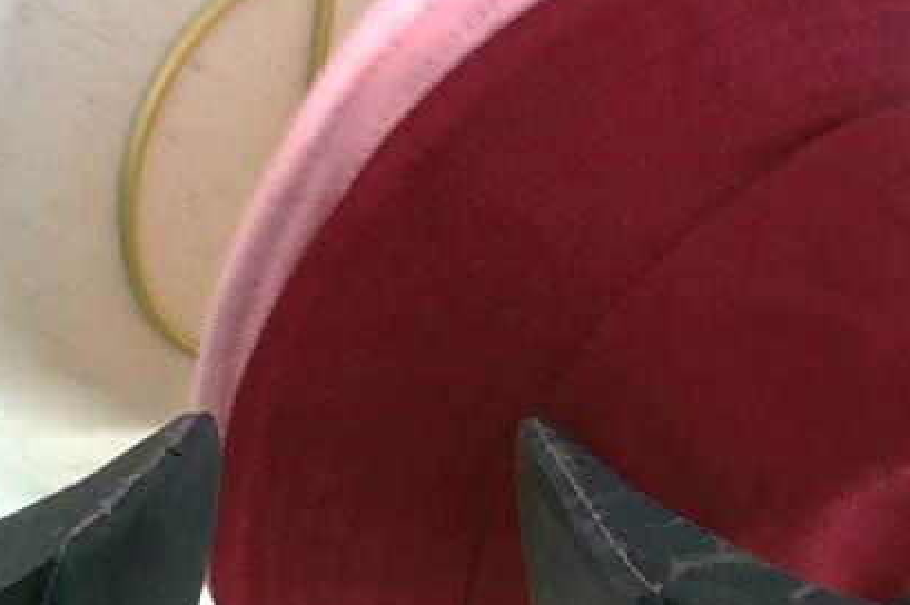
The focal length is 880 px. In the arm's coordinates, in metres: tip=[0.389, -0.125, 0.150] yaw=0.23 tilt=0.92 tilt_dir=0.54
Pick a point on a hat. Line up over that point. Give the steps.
Hat: pixel (653, 176)
Going straight down, the gripper lands at: (262, 379)
Error right in the picture ≈ 0.057 m
Error up in the picture ≈ 0.033 m
Picture right, in the arm's axes = (cos(yaw), sin(yaw)) = (cos(0.23), sin(0.23)) = (0.974, 0.228)
Picture up, in the arm's axes = (-sin(yaw), cos(yaw)) = (-0.228, 0.974)
Move = error right × picture right + error up × picture up = 0.057 × (0.974, 0.228) + 0.033 × (-0.228, 0.974) = (0.048, 0.045) m
Target = tip + move = (0.389, -0.125) + (0.048, 0.045) = (0.437, -0.080) m
Distance to move = √(0.048² + 0.045²) = 0.066 m
Lined up before moving (within 0.02 m)? 0.066 ≥ 0.02, so no
